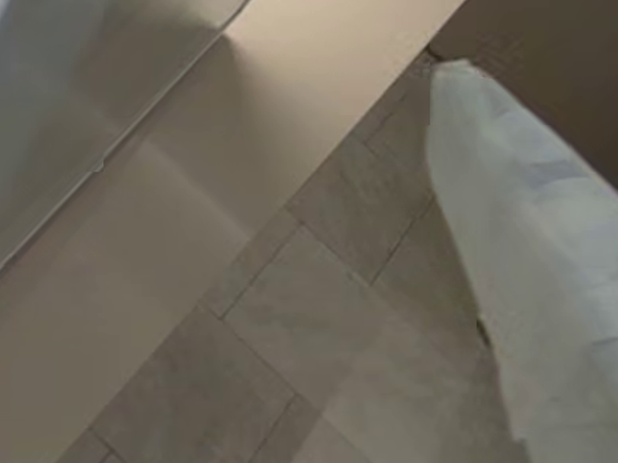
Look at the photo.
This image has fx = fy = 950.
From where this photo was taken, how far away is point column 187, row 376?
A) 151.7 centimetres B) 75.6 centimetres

A

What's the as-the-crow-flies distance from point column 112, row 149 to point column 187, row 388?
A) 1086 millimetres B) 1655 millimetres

A

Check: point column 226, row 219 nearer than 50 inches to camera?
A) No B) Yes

B

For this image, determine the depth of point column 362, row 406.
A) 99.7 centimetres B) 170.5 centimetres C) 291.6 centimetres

B

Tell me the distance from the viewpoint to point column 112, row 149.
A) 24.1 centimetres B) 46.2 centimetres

B

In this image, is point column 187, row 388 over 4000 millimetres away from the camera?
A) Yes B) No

B

